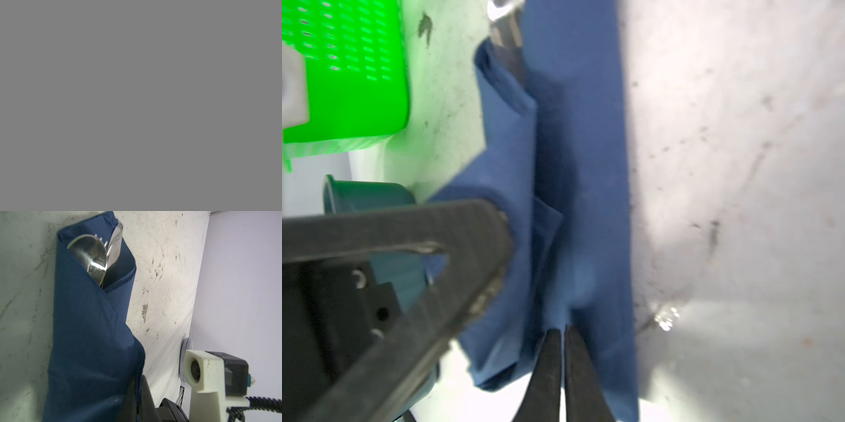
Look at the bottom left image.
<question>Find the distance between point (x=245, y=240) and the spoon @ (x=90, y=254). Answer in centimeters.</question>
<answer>~58.3 centimeters.</answer>
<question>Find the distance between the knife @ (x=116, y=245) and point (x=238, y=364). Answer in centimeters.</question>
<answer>~15.0 centimeters.</answer>
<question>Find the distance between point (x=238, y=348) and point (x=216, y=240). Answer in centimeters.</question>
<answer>~40.4 centimeters.</answer>
